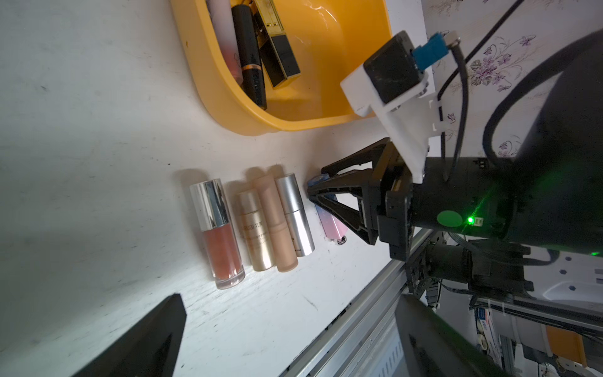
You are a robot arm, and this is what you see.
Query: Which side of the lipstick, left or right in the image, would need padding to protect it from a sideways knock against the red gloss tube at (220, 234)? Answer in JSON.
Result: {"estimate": "left"}
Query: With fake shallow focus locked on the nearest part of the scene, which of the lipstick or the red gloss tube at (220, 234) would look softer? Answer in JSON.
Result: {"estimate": "the lipstick"}
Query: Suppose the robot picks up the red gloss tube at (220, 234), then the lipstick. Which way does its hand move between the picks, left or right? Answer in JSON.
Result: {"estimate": "right"}
